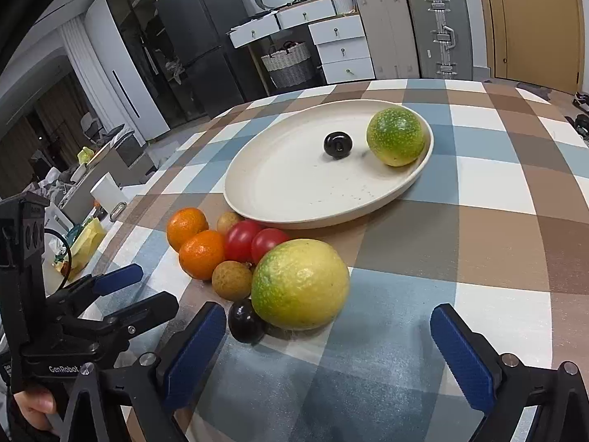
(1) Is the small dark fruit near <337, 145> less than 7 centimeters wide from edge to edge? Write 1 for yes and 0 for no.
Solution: 1
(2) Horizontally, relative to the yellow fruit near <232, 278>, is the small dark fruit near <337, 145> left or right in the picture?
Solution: right
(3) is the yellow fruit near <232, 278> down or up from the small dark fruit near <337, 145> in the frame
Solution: down
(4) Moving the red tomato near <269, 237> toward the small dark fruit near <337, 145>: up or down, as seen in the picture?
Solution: up
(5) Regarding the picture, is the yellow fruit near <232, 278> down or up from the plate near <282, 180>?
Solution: down
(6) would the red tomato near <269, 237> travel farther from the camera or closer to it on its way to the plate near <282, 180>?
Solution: farther
